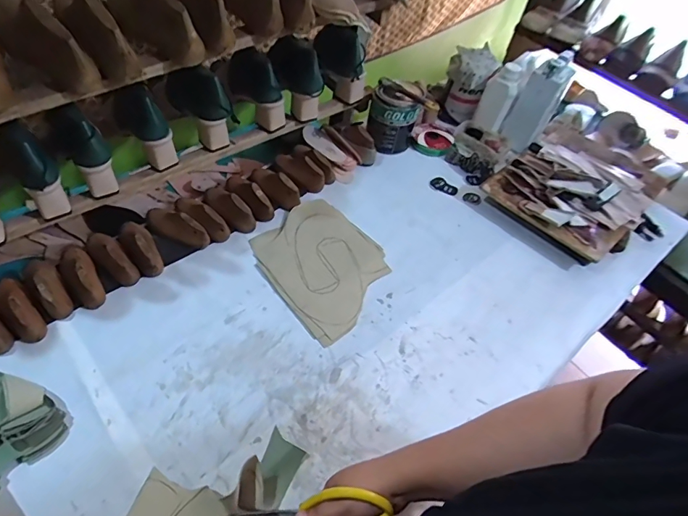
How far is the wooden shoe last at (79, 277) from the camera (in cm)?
74.1
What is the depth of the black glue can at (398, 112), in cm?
98.0
